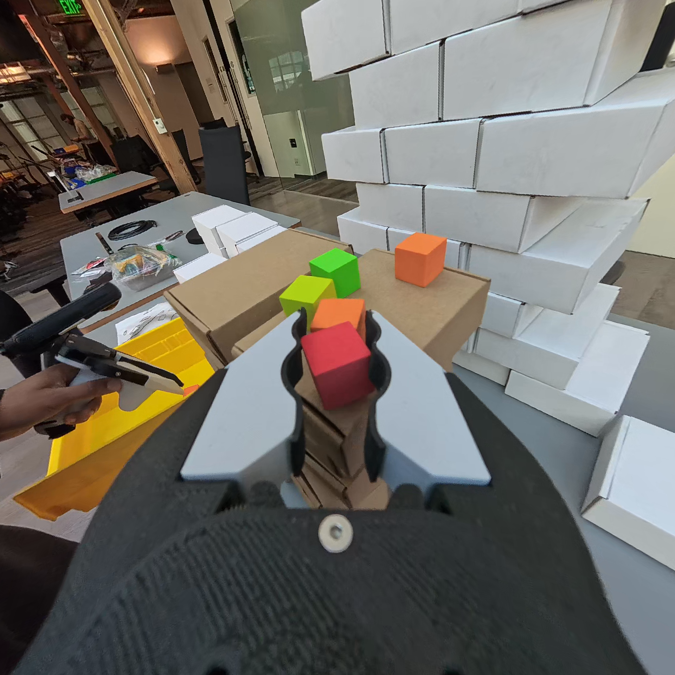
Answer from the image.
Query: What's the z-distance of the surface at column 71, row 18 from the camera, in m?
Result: 4.797m
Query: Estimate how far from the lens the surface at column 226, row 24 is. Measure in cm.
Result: 388.2cm
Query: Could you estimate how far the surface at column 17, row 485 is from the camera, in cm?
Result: 131.9cm
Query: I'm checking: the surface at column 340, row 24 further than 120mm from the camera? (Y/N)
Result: Y
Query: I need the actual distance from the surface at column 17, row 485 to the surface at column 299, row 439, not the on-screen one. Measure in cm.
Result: 204.4cm
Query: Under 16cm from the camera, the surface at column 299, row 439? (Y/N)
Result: Y
